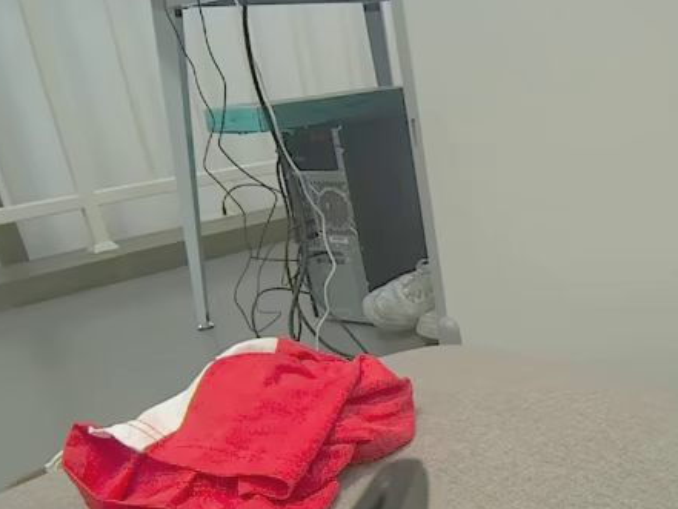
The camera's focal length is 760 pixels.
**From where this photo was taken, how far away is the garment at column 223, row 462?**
1.3 ft

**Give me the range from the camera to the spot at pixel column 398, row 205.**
5.8 ft

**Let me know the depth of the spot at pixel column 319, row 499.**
1.2 ft

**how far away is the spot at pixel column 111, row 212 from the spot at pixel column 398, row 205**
3.6 ft

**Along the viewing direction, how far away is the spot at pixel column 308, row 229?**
6.2 ft

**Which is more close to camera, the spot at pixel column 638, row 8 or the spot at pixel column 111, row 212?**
The spot at pixel column 638, row 8

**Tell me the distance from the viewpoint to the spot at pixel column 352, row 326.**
6.1 ft

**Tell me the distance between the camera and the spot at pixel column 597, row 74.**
2.5 ft

